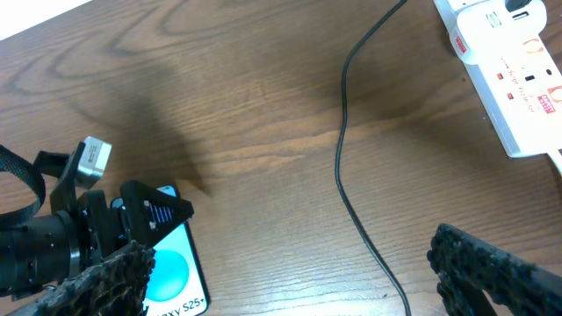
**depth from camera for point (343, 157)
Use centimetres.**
approx. 32.6 centimetres

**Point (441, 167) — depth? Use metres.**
approx. 0.301 metres

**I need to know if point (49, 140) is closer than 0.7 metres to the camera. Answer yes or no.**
yes

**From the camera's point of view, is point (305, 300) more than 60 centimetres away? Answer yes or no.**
no

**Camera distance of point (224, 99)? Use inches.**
approx. 14.7 inches

